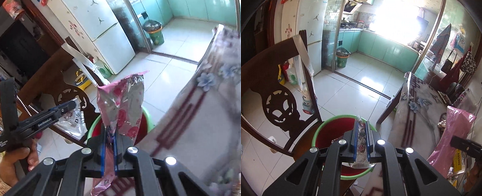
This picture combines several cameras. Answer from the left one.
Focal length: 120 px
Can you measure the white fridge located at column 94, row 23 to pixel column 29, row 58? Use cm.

Around 236.7 centimeters, point to point.

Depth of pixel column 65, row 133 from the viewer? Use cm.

Looks like 60.8 centimeters.

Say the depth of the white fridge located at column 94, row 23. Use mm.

About 1248 millimeters from the camera.

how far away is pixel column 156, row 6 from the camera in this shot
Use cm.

Roughly 173.1 centimeters.

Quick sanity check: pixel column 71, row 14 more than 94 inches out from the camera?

No

